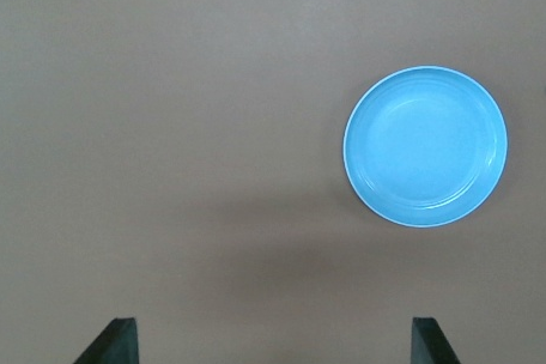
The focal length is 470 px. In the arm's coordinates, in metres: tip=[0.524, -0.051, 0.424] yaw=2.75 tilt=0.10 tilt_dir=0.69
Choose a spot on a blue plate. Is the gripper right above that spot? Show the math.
Blue plate: pixel (425, 134)
Going straight down, the gripper lands at: (313, 142)
Error right in the picture ≈ 0.139 m
Error up in the picture ≈ 0.009 m
Picture right, in the arm's axes = (cos(yaw), sin(yaw)) = (cos(2.75), sin(2.75)) = (-0.924, 0.382)
Picture up, in the arm's axes = (-sin(yaw), cos(yaw)) = (-0.382, -0.924)
Move = error right × picture right + error up × picture up = 0.139 × (-0.924, 0.382) + 0.009 × (-0.382, -0.924) = (-0.132, 0.045) m
Target = tip + move = (0.524, -0.051) + (-0.132, 0.045) = (0.392, -0.006) m
Length of the move = √((-0.132)² + 0.045²) = 0.139 m
Lined up (within 0.02 m)? 0.139 ≥ 0.02, so no
